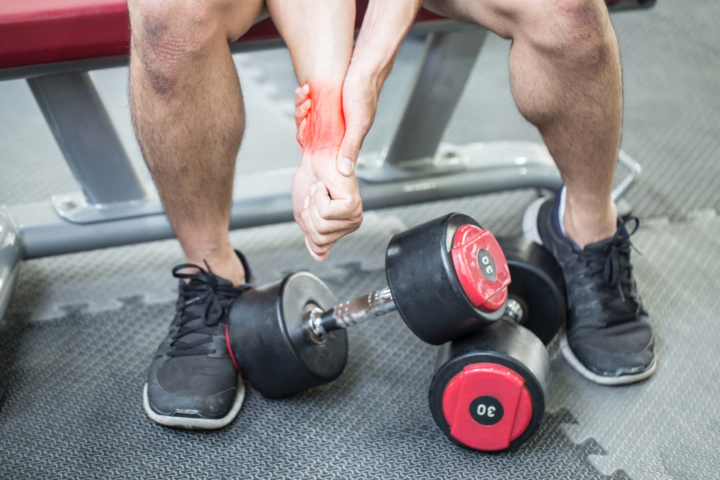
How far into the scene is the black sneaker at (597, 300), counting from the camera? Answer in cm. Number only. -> 131.7
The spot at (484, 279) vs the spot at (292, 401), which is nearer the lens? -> spot at (484, 279)
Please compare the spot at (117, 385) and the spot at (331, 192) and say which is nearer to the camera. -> spot at (331, 192)
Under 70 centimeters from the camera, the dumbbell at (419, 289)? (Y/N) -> N
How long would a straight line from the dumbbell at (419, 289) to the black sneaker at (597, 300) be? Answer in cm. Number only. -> 33.6
